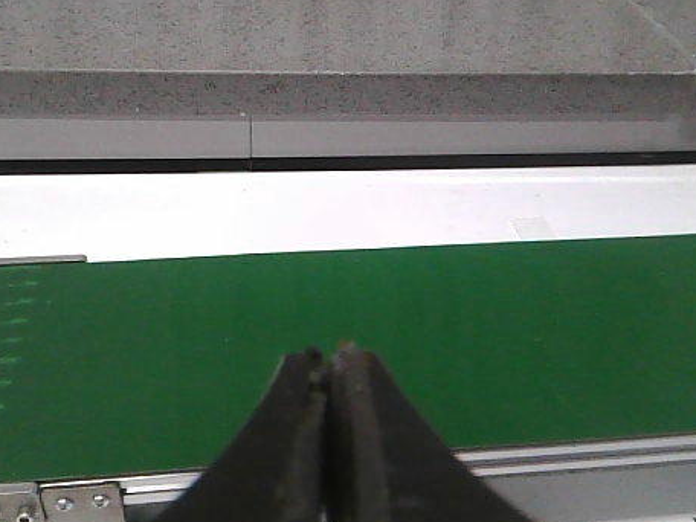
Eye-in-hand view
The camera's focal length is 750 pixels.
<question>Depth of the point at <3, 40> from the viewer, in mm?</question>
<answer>592 mm</answer>
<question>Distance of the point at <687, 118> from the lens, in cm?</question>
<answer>66.1 cm</answer>
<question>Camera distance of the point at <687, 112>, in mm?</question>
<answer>638 mm</answer>
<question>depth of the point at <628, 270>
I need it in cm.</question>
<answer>45.7 cm</answer>
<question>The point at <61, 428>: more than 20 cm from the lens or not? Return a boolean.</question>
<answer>true</answer>
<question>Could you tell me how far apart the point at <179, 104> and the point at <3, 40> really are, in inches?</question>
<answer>6.0 in</answer>
